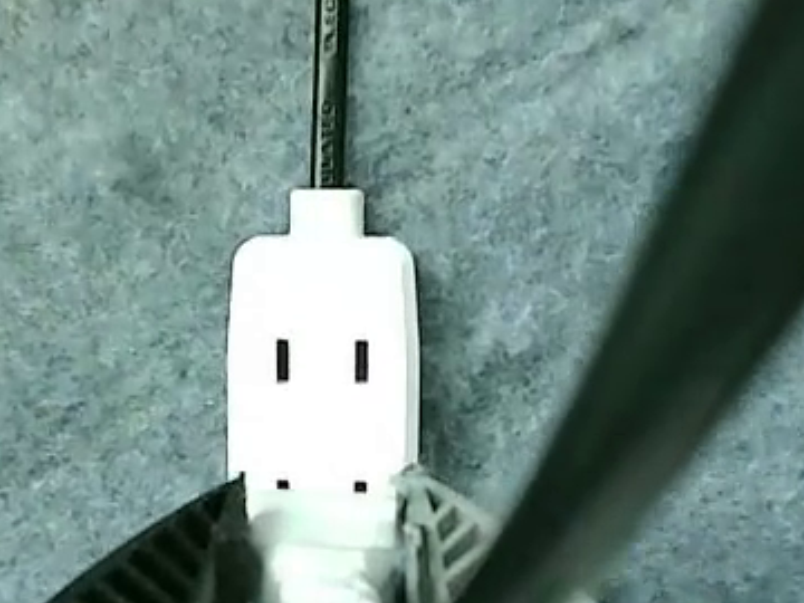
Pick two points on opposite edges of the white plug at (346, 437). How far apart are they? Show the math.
True span ≈ 2.8 cm
Endpoints: (228, 437), (416, 437)
Apparent span = 416 - 228 = 188 px
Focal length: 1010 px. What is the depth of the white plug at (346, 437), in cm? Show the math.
Depth = focal length * true span / apparent span = 1010 * 2.8 / 188 = 15.0 cm
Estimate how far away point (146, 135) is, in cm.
16.5
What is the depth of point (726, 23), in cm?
15.5
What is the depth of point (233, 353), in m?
0.152
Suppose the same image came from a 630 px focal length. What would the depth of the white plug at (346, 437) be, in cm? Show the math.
Depth = focal length * true span / apparent span = 630 * 2.8 / 188 = 9.4 cm
